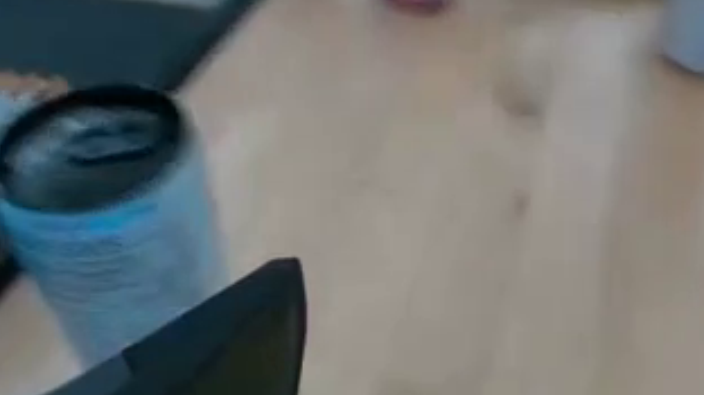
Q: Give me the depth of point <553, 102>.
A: About 473 millimetres from the camera.
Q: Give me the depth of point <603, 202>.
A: About 405 millimetres from the camera.
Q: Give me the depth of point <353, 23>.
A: About 552 millimetres from the camera.
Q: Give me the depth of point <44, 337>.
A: About 361 millimetres from the camera.
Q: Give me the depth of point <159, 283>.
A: About 218 millimetres from the camera.
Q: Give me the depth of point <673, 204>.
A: About 401 millimetres from the camera.
